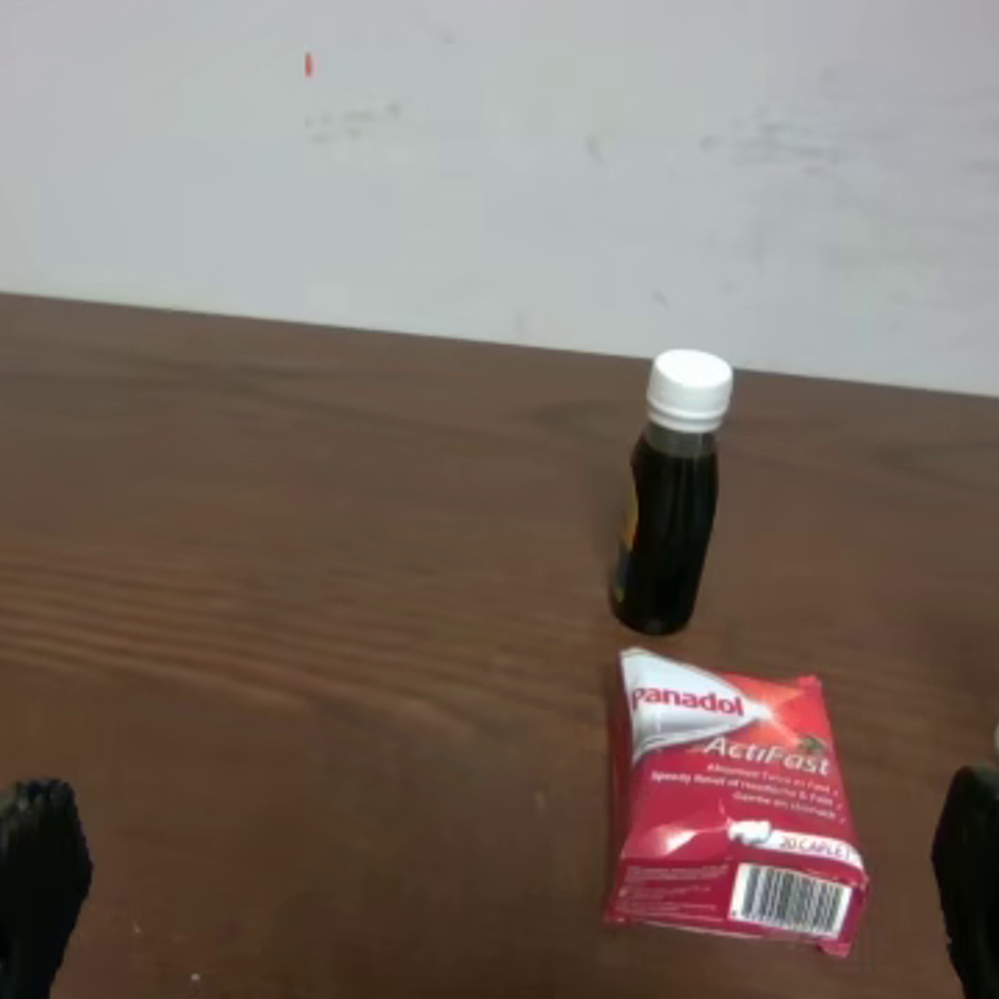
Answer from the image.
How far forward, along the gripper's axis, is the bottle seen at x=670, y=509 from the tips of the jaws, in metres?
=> 0.233 m
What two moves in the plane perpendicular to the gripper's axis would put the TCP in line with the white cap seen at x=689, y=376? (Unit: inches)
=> right: 2.8 in, down: 1.1 in
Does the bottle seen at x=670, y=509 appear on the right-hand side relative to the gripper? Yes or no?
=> yes
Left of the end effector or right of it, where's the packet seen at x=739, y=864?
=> right
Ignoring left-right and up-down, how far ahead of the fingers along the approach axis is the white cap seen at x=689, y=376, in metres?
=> 0.236 m
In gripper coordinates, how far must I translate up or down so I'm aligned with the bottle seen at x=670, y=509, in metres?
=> down: 0.079 m
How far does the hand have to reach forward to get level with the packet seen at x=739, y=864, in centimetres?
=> 10.9 cm
